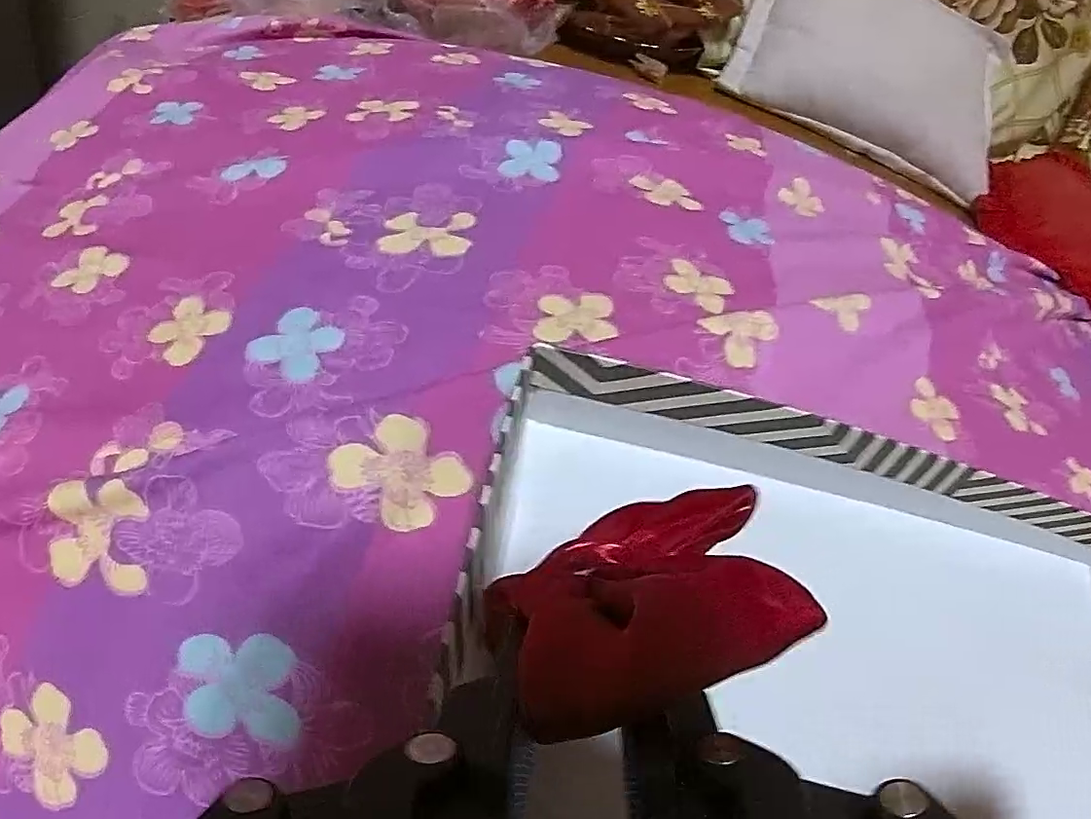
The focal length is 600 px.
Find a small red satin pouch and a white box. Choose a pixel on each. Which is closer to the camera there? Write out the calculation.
Small red satin pouch: pixel (652, 606), depth ≈ 8.6 cm
White box: pixel (925, 654), depth ≈ 19.6 cm
Comparison: 8.6 < 19.6
Closer: small red satin pouch
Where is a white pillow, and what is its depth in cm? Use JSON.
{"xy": [866, 60], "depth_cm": 56.1}
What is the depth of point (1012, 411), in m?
0.313
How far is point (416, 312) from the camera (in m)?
0.233
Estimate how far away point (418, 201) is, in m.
0.279
